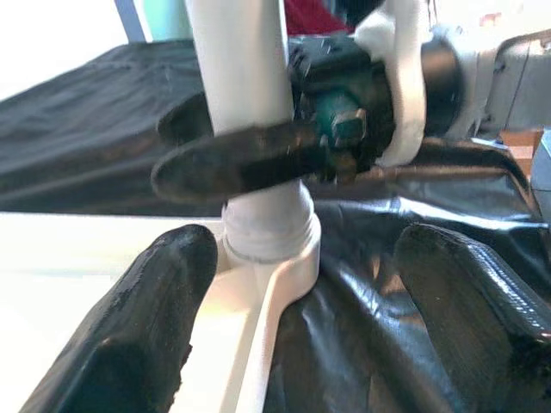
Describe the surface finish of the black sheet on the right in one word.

Shiny

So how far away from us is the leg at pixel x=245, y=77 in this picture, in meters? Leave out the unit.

0.136

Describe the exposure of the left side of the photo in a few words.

Very bright and overexposed

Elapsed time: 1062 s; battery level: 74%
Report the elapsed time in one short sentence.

The elapsed time is 1062 s.

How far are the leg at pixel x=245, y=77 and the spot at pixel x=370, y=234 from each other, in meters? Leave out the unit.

0.128

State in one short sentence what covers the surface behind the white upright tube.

A wrinkled black sheet covers the surface behind the tube.

